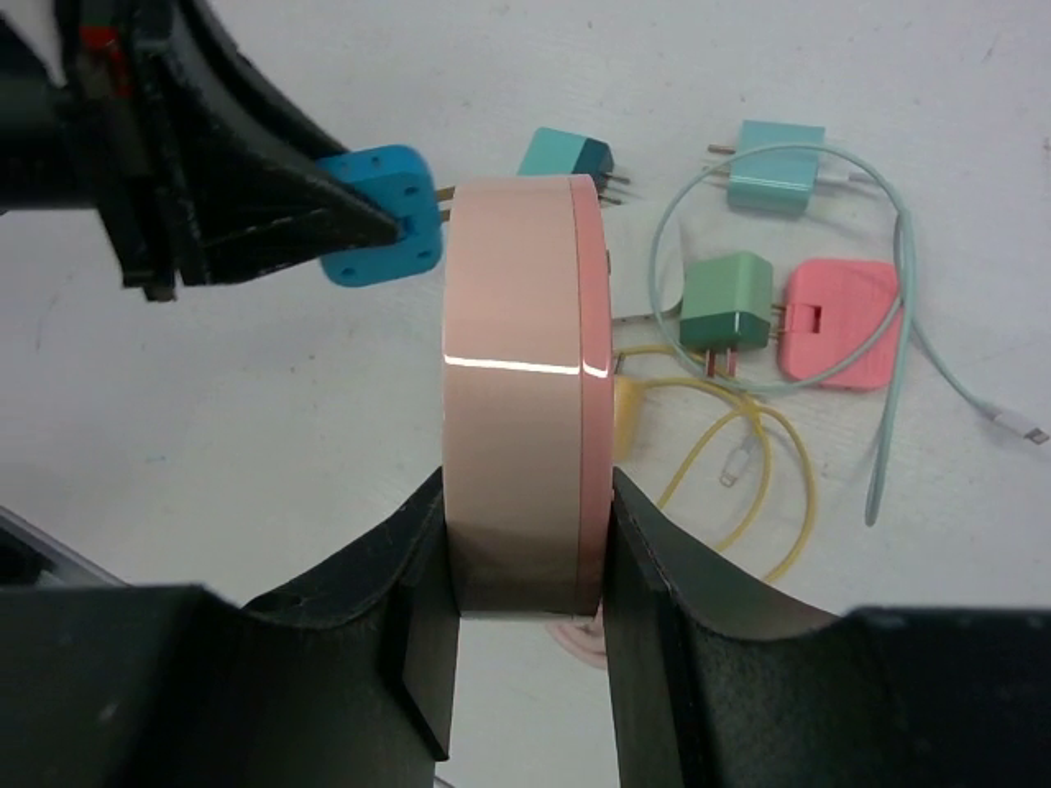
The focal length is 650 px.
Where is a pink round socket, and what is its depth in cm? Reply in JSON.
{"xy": [513, 296], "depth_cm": 10.5}
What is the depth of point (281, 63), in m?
0.448
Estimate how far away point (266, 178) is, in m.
0.223
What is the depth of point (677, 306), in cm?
34.7
